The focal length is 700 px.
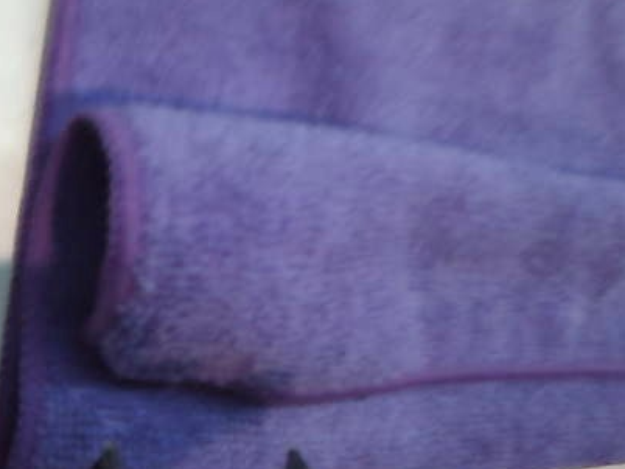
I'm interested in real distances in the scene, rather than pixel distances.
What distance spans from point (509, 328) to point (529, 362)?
0.013 m

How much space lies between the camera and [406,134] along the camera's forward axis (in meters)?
0.178

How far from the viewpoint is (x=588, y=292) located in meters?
0.213

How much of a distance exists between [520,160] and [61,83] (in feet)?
0.401

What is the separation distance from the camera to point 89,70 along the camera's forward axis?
13.4 centimetres

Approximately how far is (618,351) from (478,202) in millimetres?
81

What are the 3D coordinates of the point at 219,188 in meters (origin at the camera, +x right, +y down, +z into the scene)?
(-0.016, -0.008, 0.120)

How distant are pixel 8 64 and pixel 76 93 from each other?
0.044 feet

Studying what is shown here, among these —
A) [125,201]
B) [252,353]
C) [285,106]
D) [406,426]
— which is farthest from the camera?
[406,426]

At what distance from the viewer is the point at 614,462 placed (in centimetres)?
23.1

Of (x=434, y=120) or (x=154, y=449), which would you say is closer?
(x=154, y=449)

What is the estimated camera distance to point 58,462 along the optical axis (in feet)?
0.436

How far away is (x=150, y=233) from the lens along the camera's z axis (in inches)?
4.33

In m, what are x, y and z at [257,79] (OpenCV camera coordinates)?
(-0.012, -0.034, 0.155)

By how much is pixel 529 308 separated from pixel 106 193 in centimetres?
12.1

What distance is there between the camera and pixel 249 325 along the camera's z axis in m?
0.130

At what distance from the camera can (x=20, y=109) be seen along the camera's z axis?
0.129 metres

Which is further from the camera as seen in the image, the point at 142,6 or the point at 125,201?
the point at 142,6

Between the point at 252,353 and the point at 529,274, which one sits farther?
the point at 529,274

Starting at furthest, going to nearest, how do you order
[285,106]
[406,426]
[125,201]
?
1. [406,426]
2. [285,106]
3. [125,201]

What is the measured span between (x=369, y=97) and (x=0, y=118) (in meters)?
0.085

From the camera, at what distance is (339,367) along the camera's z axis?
15.1cm

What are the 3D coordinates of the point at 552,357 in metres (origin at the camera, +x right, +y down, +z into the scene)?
(0.067, 0.034, 0.205)
